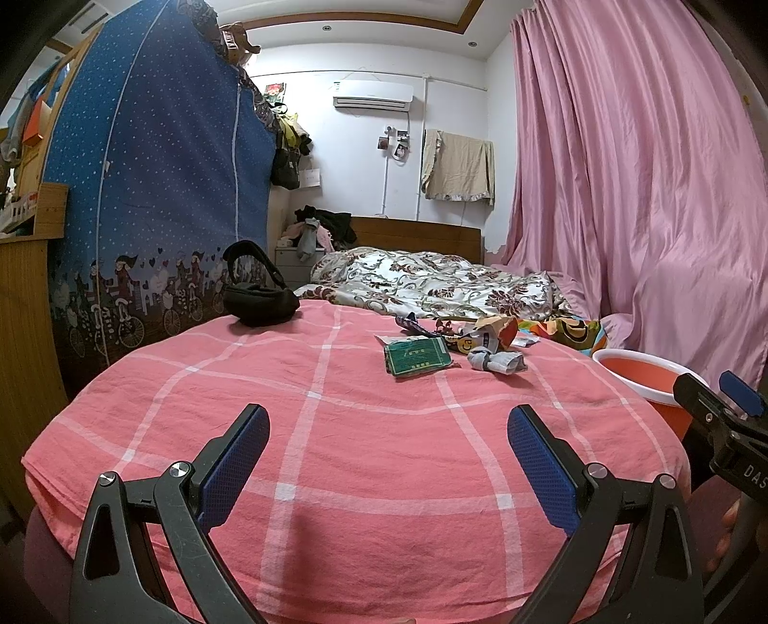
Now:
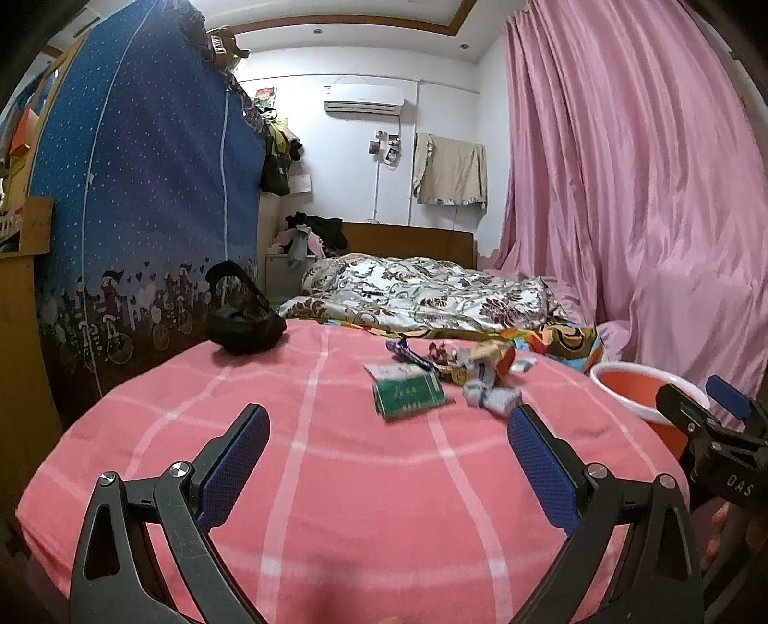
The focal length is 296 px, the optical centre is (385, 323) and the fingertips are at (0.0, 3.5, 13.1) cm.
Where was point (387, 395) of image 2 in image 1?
[398, 355]
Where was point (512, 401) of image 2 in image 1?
[514, 361]
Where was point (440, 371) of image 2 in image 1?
[447, 340]
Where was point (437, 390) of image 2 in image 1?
[443, 352]
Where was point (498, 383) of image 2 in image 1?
[502, 349]
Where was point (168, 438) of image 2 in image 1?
[189, 387]
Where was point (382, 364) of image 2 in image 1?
[392, 336]
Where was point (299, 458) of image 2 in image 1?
[314, 405]
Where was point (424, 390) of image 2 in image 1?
[431, 351]
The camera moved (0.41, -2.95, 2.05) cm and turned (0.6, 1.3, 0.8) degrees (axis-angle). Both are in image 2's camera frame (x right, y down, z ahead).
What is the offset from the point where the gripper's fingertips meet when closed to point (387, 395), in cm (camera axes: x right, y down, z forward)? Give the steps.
In image 1: (398, 355)
Lens distortion: small
Without the rotation = (398, 355) rotated by (-0.6, -1.3, -0.8) degrees = (392, 358)
Disparity in y = 358 - 395 = -37 px
Pixels from centre = 358 - 323 = 35 px
Depth = (focal length * move down - pixels from centre * move ahead) / disparity = (296 * (-2.95) - 35 * 2.05) / (-37) = (-873.2 - 71.75) / (-37) = -944.95 / (-37) = 25.5 cm
Right of the camera = (x - centre x) * depth / focal length = (387 - 385) * 25.5 / 296 = 0.2 cm
Down from the camera = (y - centre y) * depth / focal length = (395 - 323) * 25.5 / 296 = 6.2 cm
From the fingertips = (right, down, depth) - fingertips = (0.2, 6.2, 25.5) - (0.0, 3.5, 13.1) = (0.2, 2.7, 12.4) cm
Between the fingers? no
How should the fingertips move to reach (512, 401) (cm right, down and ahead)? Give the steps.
In image 1: (514, 361)
Lens distortion: too large to triangulate
Estimated depth: about 22.1 cm
Right of the camera: about 10.4 cm
Down from the camera: about 6.4 cm
From the fingertips = (right, down, depth) - fingertips = (10.4, 6.4, 22.1) - (0.0, 3.5, 13.1) = (10.4, 2.9, 9.0) cm
Between the fingers? no
